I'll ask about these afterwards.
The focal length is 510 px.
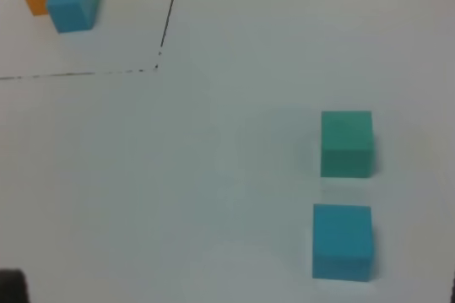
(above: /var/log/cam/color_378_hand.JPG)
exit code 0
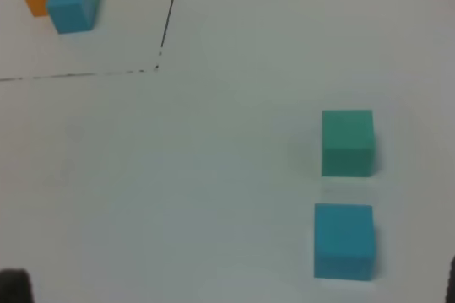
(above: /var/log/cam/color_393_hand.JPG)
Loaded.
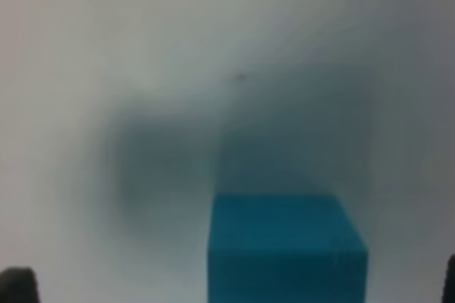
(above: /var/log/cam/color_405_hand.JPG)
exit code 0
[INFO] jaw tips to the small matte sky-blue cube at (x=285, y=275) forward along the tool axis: 7 mm
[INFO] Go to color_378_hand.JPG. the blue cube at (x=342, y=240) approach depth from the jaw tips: 207 mm
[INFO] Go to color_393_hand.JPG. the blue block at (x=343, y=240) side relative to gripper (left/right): right
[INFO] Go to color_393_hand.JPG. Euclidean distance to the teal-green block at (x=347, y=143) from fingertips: 312 mm
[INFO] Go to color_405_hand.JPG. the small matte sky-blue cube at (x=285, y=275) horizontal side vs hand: right
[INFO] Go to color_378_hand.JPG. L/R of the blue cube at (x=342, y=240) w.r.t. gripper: right
